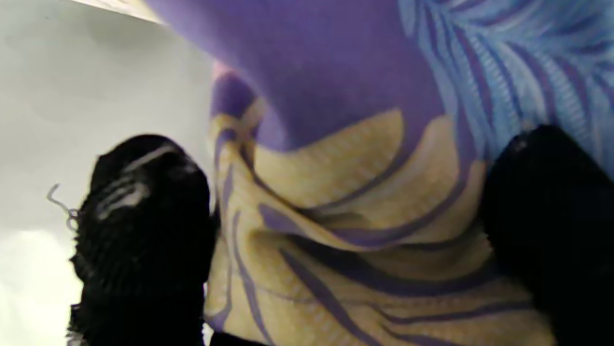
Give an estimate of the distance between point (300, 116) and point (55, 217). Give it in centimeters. Roughly 58.1 centimeters in a straight line.
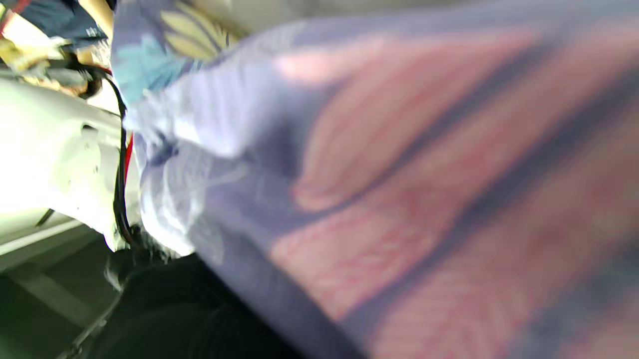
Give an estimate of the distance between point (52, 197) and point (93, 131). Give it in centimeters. Roughly 7.6 centimeters in a straight line.
